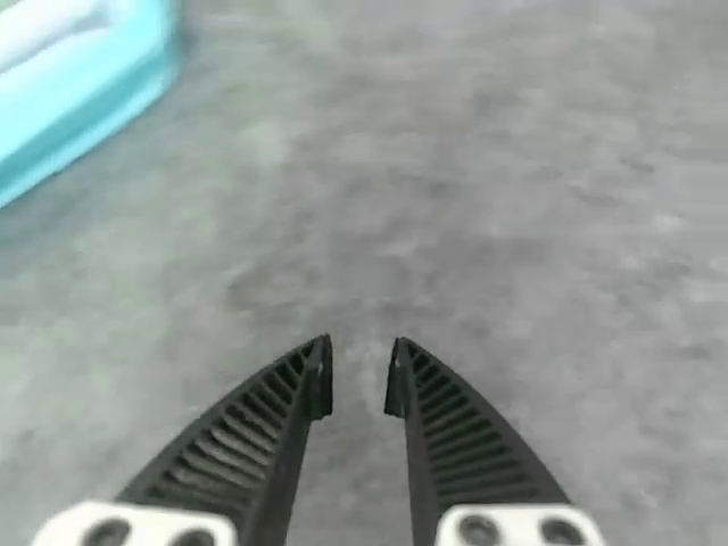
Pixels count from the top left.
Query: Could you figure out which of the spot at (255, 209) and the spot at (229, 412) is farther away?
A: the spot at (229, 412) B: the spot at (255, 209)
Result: B: the spot at (255, 209)
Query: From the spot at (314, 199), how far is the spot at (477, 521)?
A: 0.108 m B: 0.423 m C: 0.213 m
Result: A: 0.108 m
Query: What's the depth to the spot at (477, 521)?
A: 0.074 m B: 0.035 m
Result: A: 0.074 m
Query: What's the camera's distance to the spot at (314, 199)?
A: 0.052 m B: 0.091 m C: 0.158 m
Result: C: 0.158 m
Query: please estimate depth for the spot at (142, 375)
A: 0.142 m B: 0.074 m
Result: A: 0.142 m
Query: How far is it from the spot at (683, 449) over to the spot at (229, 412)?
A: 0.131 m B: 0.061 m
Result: A: 0.131 m
